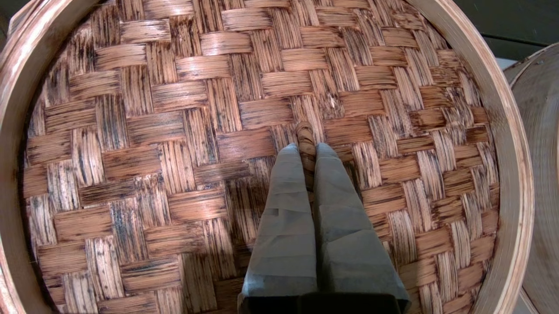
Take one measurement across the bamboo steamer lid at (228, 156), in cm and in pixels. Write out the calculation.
Actual size ~ 25.6 cm
Edge pixels: (22, 156), (521, 156)
Size in pixels = 521 - 22 = 499 px
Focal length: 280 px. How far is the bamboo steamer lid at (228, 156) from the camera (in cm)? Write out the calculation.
Depth = focal length * actual size / size in pixels = 280 * 25.6 / 499 = 14.4 cm
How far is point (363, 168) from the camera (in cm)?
14.9
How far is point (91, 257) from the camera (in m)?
0.131
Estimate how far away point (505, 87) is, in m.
0.158
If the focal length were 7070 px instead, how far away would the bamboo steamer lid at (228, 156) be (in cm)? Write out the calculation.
Depth = focal length * actual size / size in pixels = 7070 * 25.6 / 499 = 362.7 cm
